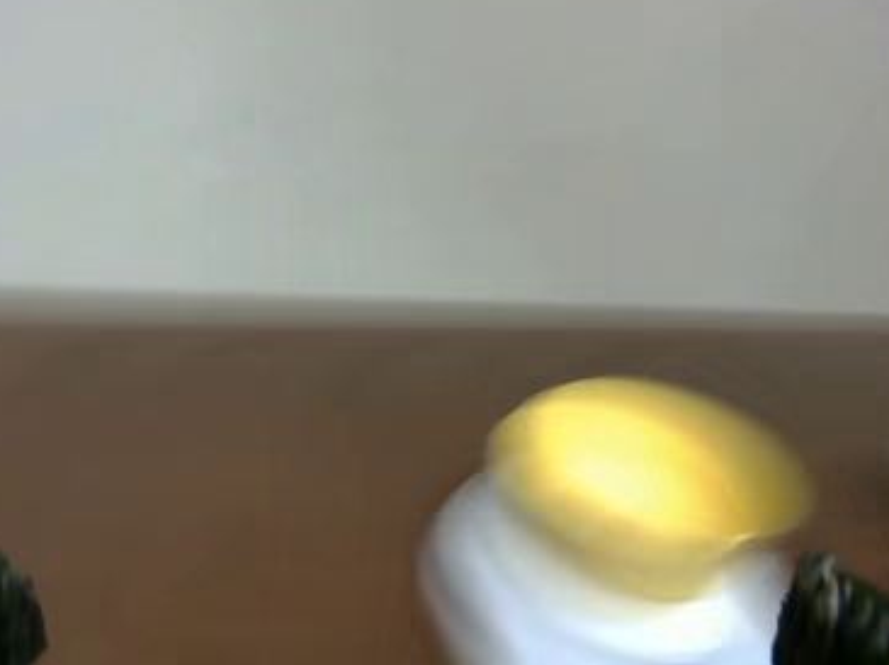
<question>Quick one: is the pale yellow bowl near x=644, y=474 leftward of the tool tip?</question>
<answer>no</answer>
<question>how far do I still have to push forward to be even with the pale yellow bowl near x=644, y=474
Use a full sentence.</question>
<answer>Measured along the approach axis, the fingertips are short of the pale yellow bowl near x=644, y=474 by 258 millimetres.</answer>
